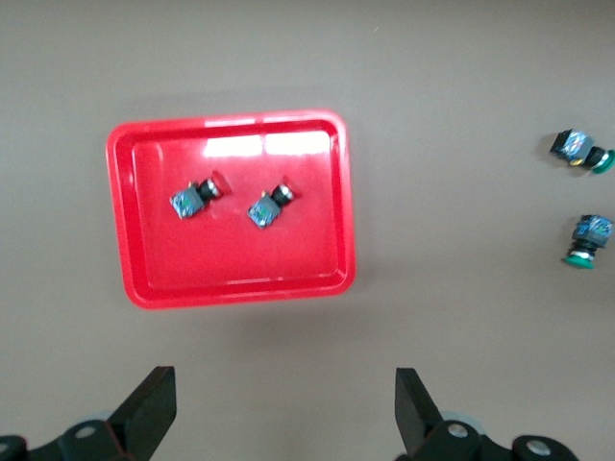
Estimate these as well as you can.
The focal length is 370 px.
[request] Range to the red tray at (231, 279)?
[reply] That's 56.1 centimetres.
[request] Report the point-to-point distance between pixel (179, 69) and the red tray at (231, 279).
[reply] Close to 30.9 centimetres.
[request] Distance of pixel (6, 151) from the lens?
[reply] The camera is 52.6 centimetres from pixel (6, 151).
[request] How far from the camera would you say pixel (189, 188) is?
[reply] Looks like 51.2 centimetres.
